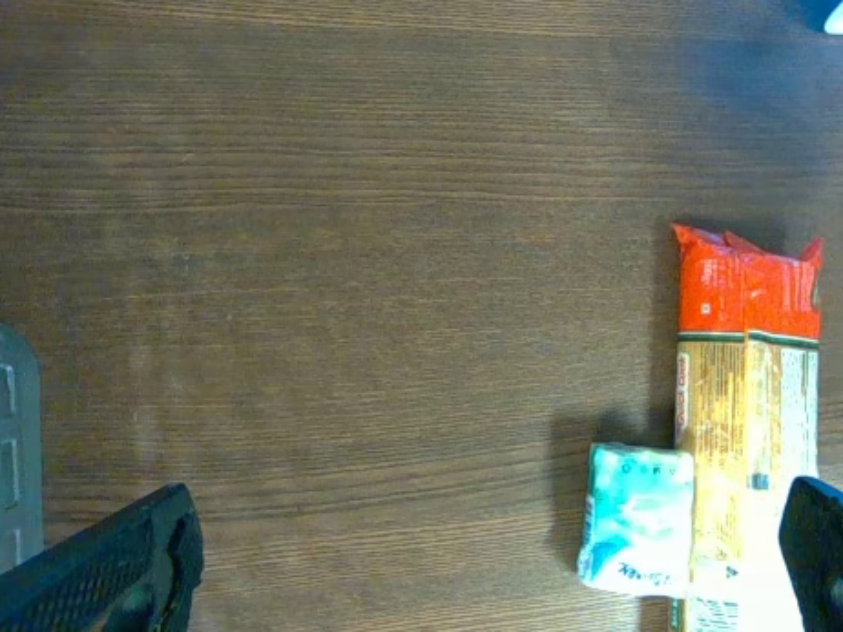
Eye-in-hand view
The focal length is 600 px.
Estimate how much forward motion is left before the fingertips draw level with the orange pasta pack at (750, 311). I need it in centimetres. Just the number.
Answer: 22.5
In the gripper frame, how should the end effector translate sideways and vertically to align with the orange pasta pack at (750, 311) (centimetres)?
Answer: 14.3 to the right and 7.7 down
